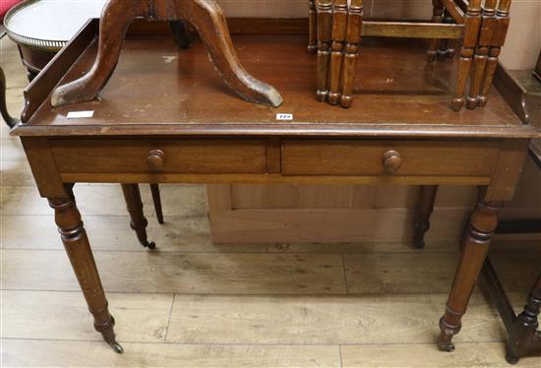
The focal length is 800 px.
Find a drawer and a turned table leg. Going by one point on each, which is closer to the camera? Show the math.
Drawer: at (390, 156), depth: about 163.8 cm
Turned table leg: at (85, 266), depth: about 185.2 cm
Comparison: 163.8 < 185.2
Answer: drawer
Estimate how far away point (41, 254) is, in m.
2.334
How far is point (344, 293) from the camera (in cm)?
217.5
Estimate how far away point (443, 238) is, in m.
2.345
